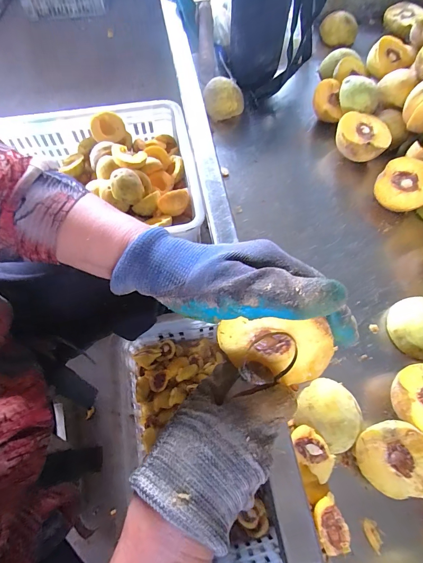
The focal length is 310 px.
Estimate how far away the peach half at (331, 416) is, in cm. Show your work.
Edges: (300, 392), (357, 436)
True size ≈ 6.9 cm
Size in the image = √((357 - 300)² + (436 - 392)²) = 72 px
Depth = focal length × true size / size in the image = 310 × 6.9 / 72 = 29.7 cm
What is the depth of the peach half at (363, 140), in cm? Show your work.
Edges: (335, 137), (392, 137)
True size ≈ 8.2 cm
Size in the image = 392 - 335 = 57 px
Depth = focal length × true size / size in the image = 310 × 8.2 / 57 = 44.6 cm
